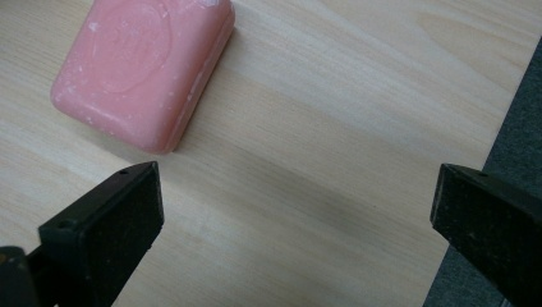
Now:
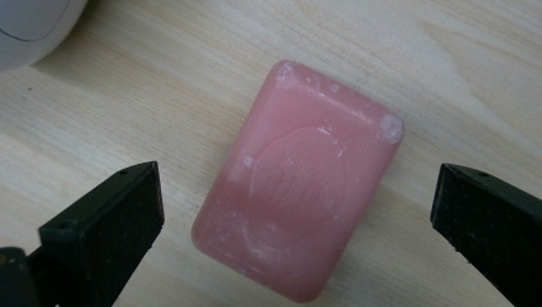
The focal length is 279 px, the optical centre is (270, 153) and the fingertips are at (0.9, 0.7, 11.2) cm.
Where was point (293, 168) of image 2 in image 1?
[127, 28]
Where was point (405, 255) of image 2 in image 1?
[261, 133]
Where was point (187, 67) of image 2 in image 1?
out of view
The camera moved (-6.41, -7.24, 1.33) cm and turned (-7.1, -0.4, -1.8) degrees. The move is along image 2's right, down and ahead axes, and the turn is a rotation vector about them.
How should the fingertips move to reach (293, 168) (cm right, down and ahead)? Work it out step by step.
Match in image 1: (127, 28)
Lens distortion: small
Corrected for the turn = (127, 28) rotated by (7.1, 0.4, 1.8) degrees = (125, -20)
Parallax in y = -20 - 168 = -188 px
Pixels from centre = -20 - 153 = -173 px
Depth = (focal length · move down - pixels from centre · move ahead) / parallax = (279 · (-7.24) - (-173) · 1.33) / (-188) = (-2019.96 - (-230.09)) / (-188) = -1789.87 / (-188) = 9.5 cm
Right of the camera = (x - centre x) · depth / focal length = (293 - 270) · 9.5 / 279 = 0.8 cm
Down from the camera = (y - centre y) · depth / focal length = (168 - 153) · 9.5 / 279 = 0.5 cm
Offset = (right, down, depth) - fingertips = (0.8, 0.5, 9.5) - (0.9, 0.7, 11.2) = (-0.1, -0.2, -1.7) cm
If I closed now, would that point be between the fingertips? yes
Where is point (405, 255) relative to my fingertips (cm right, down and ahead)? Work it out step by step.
Match in image 1: (261, 133)
Lens distortion: small
Corrected for the turn = (261, 133) rotated by (7.1, 0.4, 1.8) degrees = (264, 98)
Parallax in y = 98 - 255 = -157 px
Pixels from centre = 98 - 153 = -55 px
Depth = (focal length · move down - pixels from centre · move ahead) / parallax = (279 · (-7.24) - (-55) · 1.33) / (-157) = (-2019.96 - (-73.15)) / (-157) = -1946.81 / (-157) = 12.4 cm
Right of the camera = (x - centre x) · depth / focal length = (405 - 270) · 12.4 / 279 = 6.0 cm
Down from the camera = (y - centre y) · depth / focal length = (255 - 153) · 12.4 / 279 = 4.5 cm
Offset = (right, down, depth) - fingertips = (6.0, 4.5, 12.4) - (0.9, 0.7, 11.2) = (5.1, 3.8, 1.2) cm
If I closed now, would that point be between the fingertips? no
